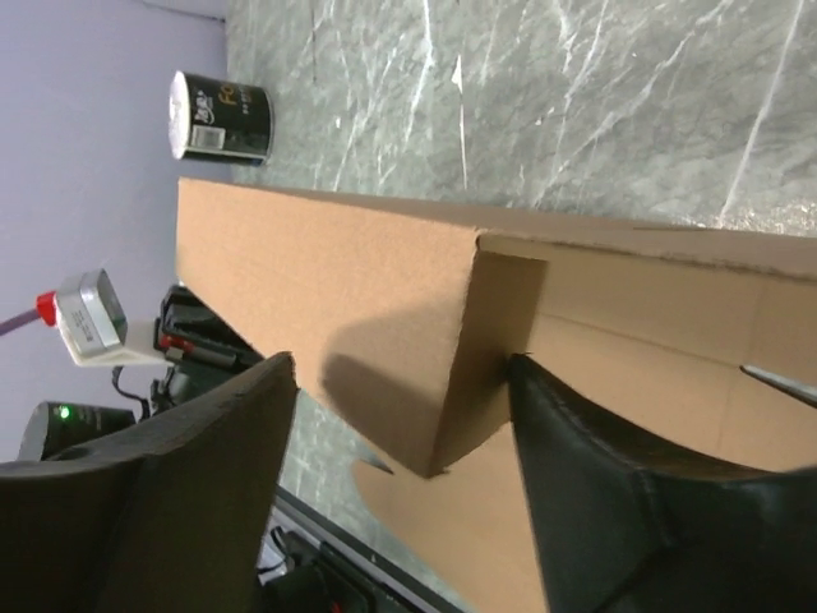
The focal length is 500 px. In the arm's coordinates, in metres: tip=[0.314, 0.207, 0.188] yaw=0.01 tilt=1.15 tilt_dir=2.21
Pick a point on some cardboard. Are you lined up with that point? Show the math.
Cardboard: at (406, 303)
Where the gripper would land if it went straight down: (399, 366)
Error right in the image ~ 0.016 m
Error up in the image ~ 0.019 m
Image right, in the arm's axes = (cos(yaw), sin(yaw)) = (cos(0.01), sin(0.01)) = (1.000, 0.010)
Image up, in the arm's axes = (-sin(yaw), cos(yaw)) = (-0.010, 1.000)
Move = error right * image right + error up * image up = 0.016 * (1.000, 0.010) + 0.019 * (-0.010, 1.000) = (0.016, 0.019) m
Target = tip + move = (0.314, 0.207) + (0.016, 0.019) = (0.330, 0.226) m
Length of the move = sqrt(0.016**2 + 0.019**2) = 0.025 m
Lined up (within 0.02 m)? 0.025 >= 0.02, so no
